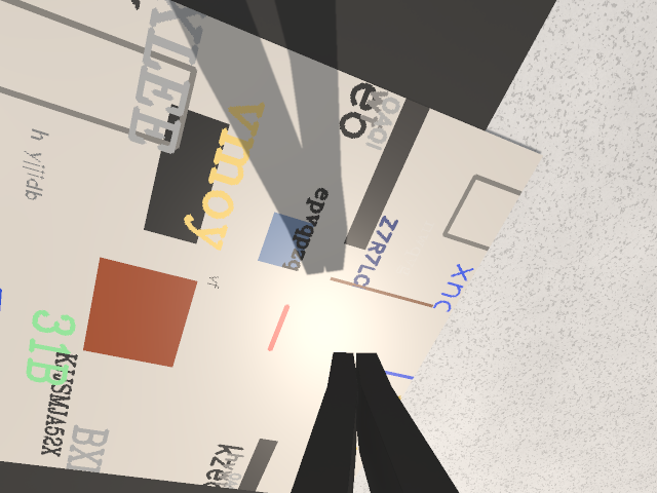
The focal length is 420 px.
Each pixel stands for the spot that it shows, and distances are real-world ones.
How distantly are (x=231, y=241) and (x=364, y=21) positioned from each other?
0.09 m

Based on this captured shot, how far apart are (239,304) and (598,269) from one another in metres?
0.16

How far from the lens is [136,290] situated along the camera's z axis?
163mm

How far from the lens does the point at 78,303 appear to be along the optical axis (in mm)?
162

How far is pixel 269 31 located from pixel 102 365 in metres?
0.15

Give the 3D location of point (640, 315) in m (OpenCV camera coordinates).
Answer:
(0.154, 0.034, 0.206)

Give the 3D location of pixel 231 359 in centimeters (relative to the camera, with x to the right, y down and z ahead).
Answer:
(-4.3, 5.0, 18.4)

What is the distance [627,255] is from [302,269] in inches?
5.78

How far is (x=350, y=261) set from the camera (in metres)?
0.17

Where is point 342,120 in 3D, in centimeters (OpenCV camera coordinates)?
(0.5, -4.4, 14.5)

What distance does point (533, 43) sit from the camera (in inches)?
5.63

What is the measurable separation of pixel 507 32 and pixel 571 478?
10.34 inches

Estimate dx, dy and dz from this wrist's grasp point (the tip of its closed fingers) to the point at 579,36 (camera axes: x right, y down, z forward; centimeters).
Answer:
(7.8, -11.9, -0.1)

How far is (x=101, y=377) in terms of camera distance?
0.18m

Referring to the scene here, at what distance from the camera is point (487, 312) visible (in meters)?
0.19

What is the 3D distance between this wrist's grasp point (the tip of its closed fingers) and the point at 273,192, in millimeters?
73

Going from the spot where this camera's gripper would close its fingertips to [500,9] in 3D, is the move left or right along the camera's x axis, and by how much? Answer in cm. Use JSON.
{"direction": "right", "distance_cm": 4.7}

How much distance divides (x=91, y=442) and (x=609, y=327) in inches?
10.02

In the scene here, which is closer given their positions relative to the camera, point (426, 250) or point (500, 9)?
point (500, 9)

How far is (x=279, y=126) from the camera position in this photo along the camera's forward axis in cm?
14.3

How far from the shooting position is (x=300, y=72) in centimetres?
13.6

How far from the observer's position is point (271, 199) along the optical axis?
0.15m
